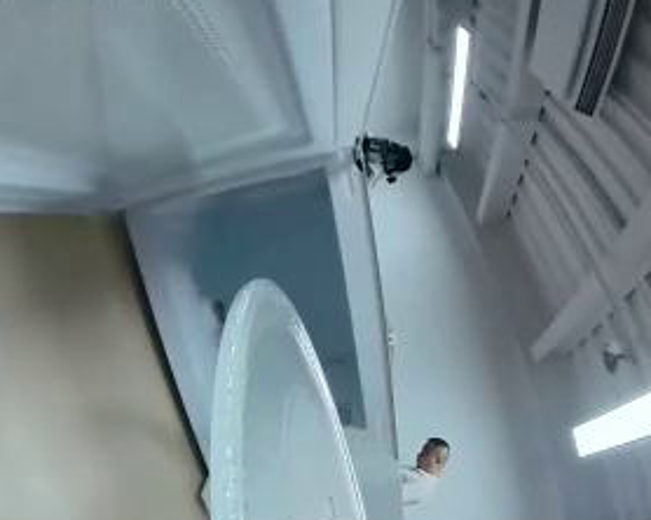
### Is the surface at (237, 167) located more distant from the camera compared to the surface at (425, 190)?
No

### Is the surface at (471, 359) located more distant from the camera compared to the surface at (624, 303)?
Yes

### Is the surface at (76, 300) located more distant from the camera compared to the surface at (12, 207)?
Yes

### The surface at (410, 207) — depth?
4.39 m

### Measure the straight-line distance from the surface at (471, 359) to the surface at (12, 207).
3.48 m

